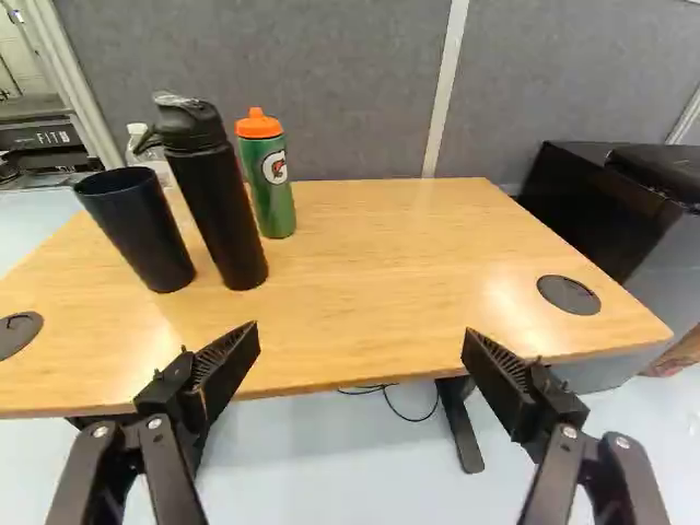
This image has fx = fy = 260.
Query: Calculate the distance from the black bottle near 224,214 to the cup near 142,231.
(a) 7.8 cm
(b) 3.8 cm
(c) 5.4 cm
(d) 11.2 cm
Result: d
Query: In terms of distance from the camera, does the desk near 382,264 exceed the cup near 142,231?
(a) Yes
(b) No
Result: a
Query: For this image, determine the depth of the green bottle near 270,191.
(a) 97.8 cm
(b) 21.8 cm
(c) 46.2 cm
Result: c
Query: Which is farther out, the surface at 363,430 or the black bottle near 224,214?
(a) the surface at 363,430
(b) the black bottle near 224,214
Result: a
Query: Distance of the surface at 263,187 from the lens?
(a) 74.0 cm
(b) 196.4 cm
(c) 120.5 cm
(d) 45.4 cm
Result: d
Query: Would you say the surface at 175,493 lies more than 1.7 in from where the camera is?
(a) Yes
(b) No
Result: a
